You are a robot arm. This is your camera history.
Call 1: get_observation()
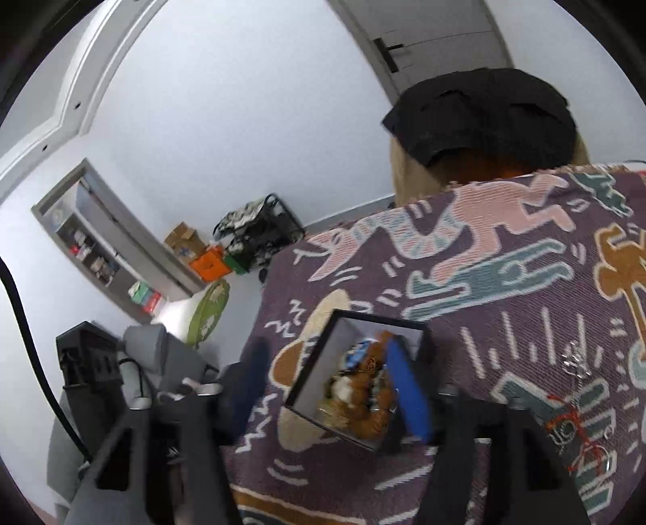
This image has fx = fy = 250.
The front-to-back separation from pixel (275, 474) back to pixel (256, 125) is 1155 mm.
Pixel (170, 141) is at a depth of 1446 mm.
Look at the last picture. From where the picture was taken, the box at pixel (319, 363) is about 244 mm away.
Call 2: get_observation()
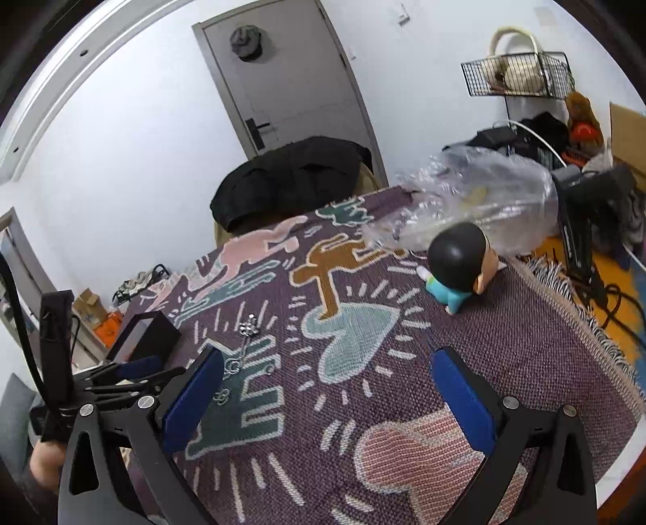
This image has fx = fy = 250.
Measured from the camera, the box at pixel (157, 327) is 319 mm away.
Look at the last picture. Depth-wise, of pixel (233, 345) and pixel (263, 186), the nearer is pixel (233, 345).
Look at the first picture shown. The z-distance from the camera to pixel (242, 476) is 221 mm.
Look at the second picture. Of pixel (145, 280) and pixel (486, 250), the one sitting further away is pixel (145, 280).
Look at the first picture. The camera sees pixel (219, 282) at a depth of 2412 mm.
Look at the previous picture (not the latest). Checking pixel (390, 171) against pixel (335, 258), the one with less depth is pixel (335, 258).
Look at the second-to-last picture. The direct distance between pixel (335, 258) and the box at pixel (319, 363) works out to 207 mm.
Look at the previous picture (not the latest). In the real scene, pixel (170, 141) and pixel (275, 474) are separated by 2139 mm, point to point.
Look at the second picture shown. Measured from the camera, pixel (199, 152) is 1378 mm away.
